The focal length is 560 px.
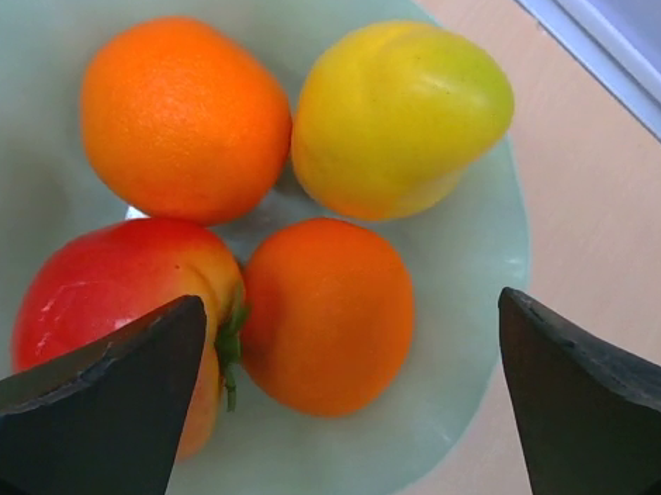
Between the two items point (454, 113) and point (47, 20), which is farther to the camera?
point (47, 20)

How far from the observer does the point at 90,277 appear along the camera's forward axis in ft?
0.562

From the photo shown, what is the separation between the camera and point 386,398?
23.2cm

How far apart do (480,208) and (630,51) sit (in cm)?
18.1

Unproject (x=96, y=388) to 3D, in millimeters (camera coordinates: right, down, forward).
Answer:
(-38, 23, 94)

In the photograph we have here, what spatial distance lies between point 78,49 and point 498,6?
0.721 feet

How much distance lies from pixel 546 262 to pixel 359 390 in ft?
0.485

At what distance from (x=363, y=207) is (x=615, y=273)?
0.191 meters

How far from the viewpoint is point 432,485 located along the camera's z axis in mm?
277

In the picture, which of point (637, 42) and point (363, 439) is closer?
point (363, 439)

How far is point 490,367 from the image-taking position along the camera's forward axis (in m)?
0.221

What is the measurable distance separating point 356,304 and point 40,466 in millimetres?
133

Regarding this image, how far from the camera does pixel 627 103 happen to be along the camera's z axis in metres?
0.324

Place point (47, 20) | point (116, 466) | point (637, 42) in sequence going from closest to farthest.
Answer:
point (116, 466) < point (47, 20) < point (637, 42)

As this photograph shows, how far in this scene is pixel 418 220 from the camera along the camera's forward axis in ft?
0.806

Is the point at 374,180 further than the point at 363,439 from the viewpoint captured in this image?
No

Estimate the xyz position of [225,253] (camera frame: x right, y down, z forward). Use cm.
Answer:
(-3.6, 0.2, 19.5)

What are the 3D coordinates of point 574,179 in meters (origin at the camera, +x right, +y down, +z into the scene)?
(0.140, -0.039, 0.309)

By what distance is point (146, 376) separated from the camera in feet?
0.375

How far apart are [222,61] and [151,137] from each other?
3.5cm

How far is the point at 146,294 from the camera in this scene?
168 millimetres

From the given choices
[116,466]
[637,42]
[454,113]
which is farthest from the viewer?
[637,42]

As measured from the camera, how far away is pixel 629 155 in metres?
0.319
